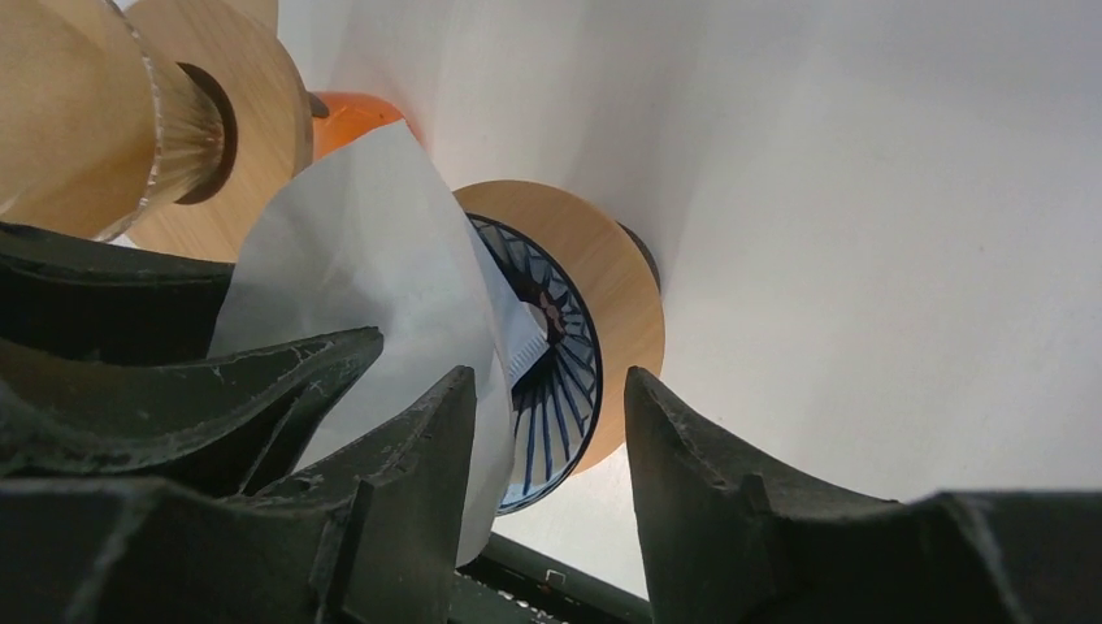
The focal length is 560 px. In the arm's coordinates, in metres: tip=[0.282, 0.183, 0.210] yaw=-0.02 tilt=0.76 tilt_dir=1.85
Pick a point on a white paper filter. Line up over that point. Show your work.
White paper filter: pixel (358, 252)
Where the gripper would land: (565, 360)
Error right in the picture ~ -0.054 m
Error up in the picture ~ 0.032 m
Picture right, in the arm's axes = (cos(yaw), sin(yaw)) = (cos(-0.02), sin(-0.02)) = (1.000, -0.020)
Picture up, in the arm's axes = (-sin(yaw), cos(yaw)) = (0.020, 1.000)
Move = error right * picture right + error up * picture up = -0.054 * (1.000, -0.020) + 0.032 * (0.020, 1.000) = (-0.053, 0.033) m
Target = tip + move = (0.282, 0.183) + (-0.053, 0.033) = (0.229, 0.216) m
Length of the move = sqrt((-0.053)**2 + 0.033**2) = 0.062 m
Lined up already (within 0.02 m)? 0.062 >= 0.02, so no
